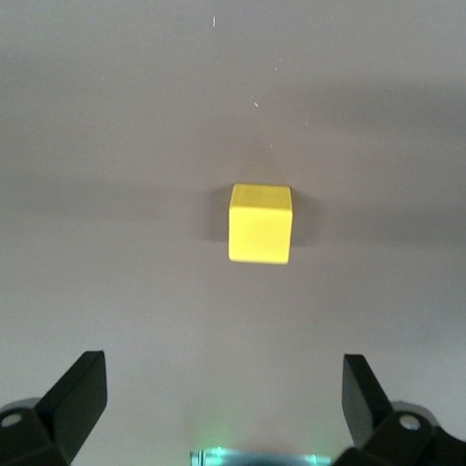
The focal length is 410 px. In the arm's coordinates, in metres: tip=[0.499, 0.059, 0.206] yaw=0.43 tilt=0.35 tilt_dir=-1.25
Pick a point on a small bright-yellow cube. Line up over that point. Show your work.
Small bright-yellow cube: pixel (259, 224)
Going straight down, the gripper lands at: (248, 177)
Offset right in the picture ≈ 0.009 m
Offset up in the picture ≈ -0.018 m
Picture right, in the arm's axes = (cos(yaw), sin(yaw)) = (cos(0.43), sin(0.43)) = (0.909, 0.417)
Picture up, in the arm's axes = (-sin(yaw), cos(yaw)) = (-0.417, 0.909)
Move = offset right × picture right + offset up × picture up = 0.009 × (0.909, 0.417) + (-0.018) × (-0.417, 0.909) = (0.016, -0.013) m
Target = tip + move = (0.499, 0.059) + (0.016, -0.013) = (0.515, 0.046) m
Distance to move = √(0.016² + (-0.013)²) = 0.021 m
Lined up already (within 0.02 m)? 0.021 ≥ 0.02, so no
